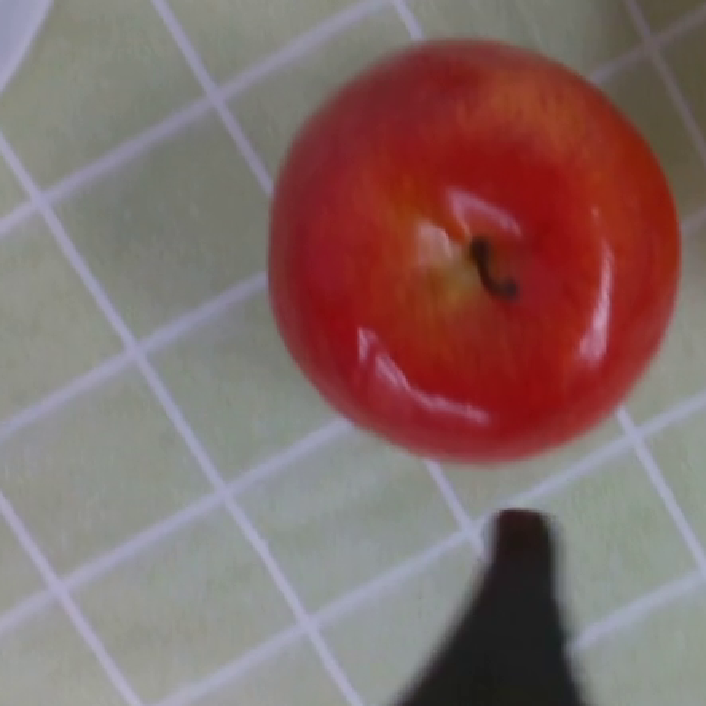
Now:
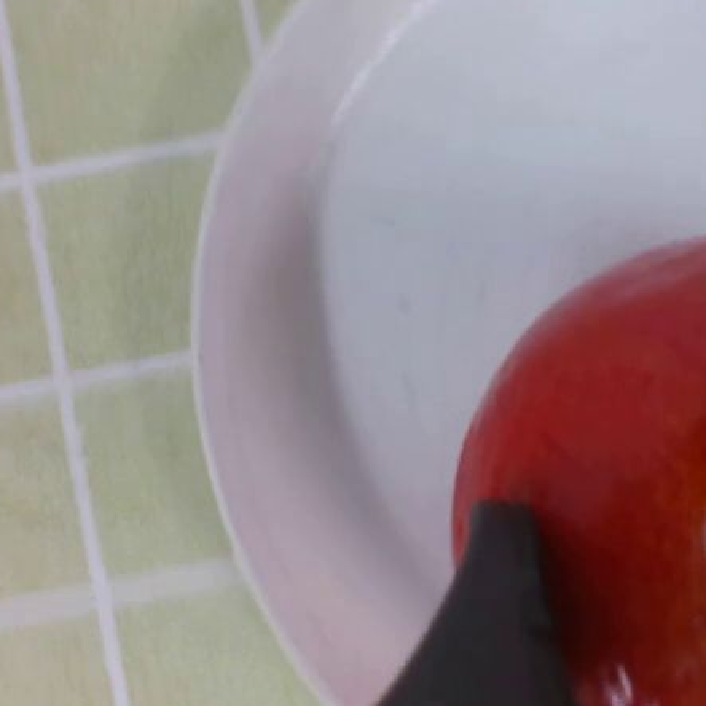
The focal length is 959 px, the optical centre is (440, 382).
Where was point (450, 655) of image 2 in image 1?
on the gripper
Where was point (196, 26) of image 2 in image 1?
out of view
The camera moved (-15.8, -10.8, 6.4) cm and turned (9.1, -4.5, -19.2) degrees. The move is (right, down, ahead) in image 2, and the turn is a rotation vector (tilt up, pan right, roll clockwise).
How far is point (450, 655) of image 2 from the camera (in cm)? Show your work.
Match in image 1: it moves with the camera, so can't triangulate
Depth ≈ 7.1 cm
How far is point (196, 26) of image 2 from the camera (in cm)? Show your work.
Match in image 1: out of view, so can't triangulate
Depth ≈ 21.7 cm
